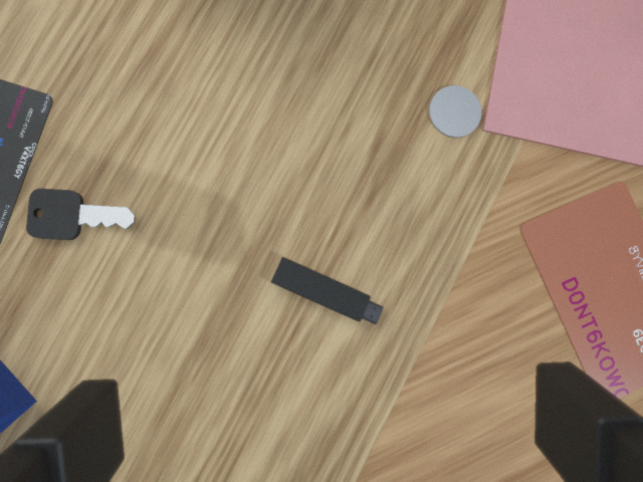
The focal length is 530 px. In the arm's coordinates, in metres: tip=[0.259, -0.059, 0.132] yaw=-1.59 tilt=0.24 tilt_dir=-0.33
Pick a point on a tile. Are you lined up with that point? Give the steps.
Tile: pixel (571, 76)
Where the gripper would land: (309, 360)
Gap right in the image ≈ 0.123 m
Gap up in the image ≈ 0.121 m
Image right, in the arm's axes = (cos(yaw), sin(yaw)) = (cos(-1.59), sin(-1.59)) = (-0.019, -1.000)
Image up, in the arm's axes = (-sin(yaw), cos(yaw)) = (1.000, -0.019)
Move = gap right × image right + gap up × image up = 0.123 × (-0.019, -1.000) + 0.121 × (1.000, -0.019) = (0.119, -0.125) m
Goal = tip + move = (0.259, -0.059) + (0.119, -0.125) = (0.378, -0.184) m
Distance to move = √(0.119² + (-0.125)²) = 0.173 m
Lined up (within 0.02 m)? 0.173 ≥ 0.02, so no
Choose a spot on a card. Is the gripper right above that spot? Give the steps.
Card: pixel (596, 281)
Where the gripper would land: (309, 360)
Gap right in the image ≈ 0.127 m
Gap up in the image ≈ 0.028 m
Image right, in the arm's axes = (cos(yaw), sin(yaw)) = (cos(-1.59), sin(-1.59)) = (-0.019, -1.000)
Image up, in the arm's axes = (-sin(yaw), cos(yaw)) = (1.000, -0.019)
Move = gap right × image right + gap up × image up = 0.127 × (-0.019, -1.000) + 0.028 × (1.000, -0.019) = (0.026, -0.128) m
Goal = tip + move = (0.259, -0.059) + (0.026, -0.128) = (0.285, -0.187) m
Distance to move = √(0.026² + (-0.128)²) = 0.131 m
Lined up (within 0.02 m)? 0.131 ≥ 0.02, so no
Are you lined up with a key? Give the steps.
Key: pixel (69, 215)
Where the gripper would land: (309, 360)
Gap right in the image ≈ -0.097 m
Gap up in the image ≈ 0.064 m
Image right, in the arm's axes = (cos(yaw), sin(yaw)) = (cos(-1.59), sin(-1.59)) = (-0.019, -1.000)
Image up, in the arm's axes = (-sin(yaw), cos(yaw)) = (1.000, -0.019)
Move = gap right × image right + gap up × image up = -0.097 × (-0.019, -1.000) + 0.064 × (1.000, -0.019) = (0.066, 0.096) m
Goal = tip + move = (0.259, -0.059) + (0.066, 0.096) = (0.325, 0.037) m
Distance to move = √(0.066² + 0.096²) = 0.116 m
Lined up (within 0.02 m)? 0.116 ≥ 0.02, so no
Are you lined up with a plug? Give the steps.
Plug: pixel (326, 291)
Where the gripper would land: (309, 360)
Gap right in the image ≈ 0.007 m
Gap up in the image ≈ 0.028 m
Image right, in the arm's axes = (cos(yaw), sin(yaw)) = (cos(-1.59), sin(-1.59)) = (-0.019, -1.000)
Image up, in the arm's axes = (-sin(yaw), cos(yaw)) = (1.000, -0.019)
Move = gap right × image right + gap up × image up = 0.007 × (-0.019, -1.000) + 0.028 × (1.000, -0.019) = (0.028, -0.008) m
Goal = tip + move = (0.259, -0.059) + (0.028, -0.008) = (0.287, -0.067) m
Distance to move = √(0.028² + (-0.008)²) = 0.029 m
Lined up (within 0.02 m)? 0.029 ≥ 0.02, so no
